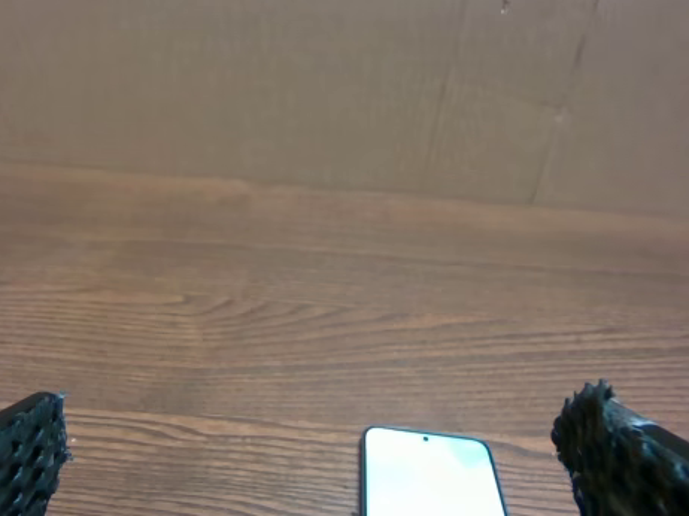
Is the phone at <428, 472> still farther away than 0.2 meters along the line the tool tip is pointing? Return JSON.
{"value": false}
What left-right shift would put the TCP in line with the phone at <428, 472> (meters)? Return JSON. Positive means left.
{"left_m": -0.073}
